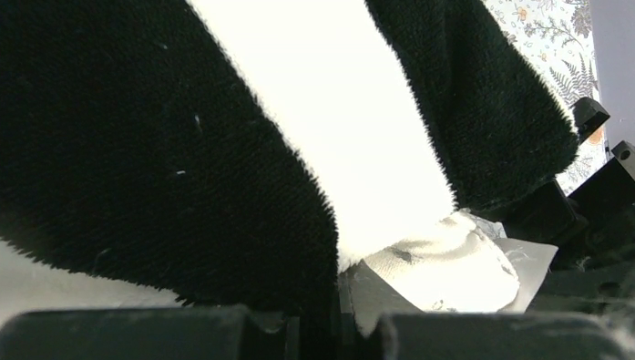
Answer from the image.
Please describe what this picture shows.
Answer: A fuzzy black and white fabric hangs across the view above the gripper, with a white surface below, dark equipment at the right and a floral-patterned surface in the upper right corner.
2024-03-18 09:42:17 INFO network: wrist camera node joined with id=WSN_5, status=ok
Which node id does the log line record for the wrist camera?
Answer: WSN_5
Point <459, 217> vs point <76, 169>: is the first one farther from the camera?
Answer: yep
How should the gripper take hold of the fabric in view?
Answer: Gently pinch a loose edge or fold
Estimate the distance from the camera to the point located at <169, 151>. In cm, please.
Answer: 8.5
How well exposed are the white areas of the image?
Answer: Overexposed, with little detail visible
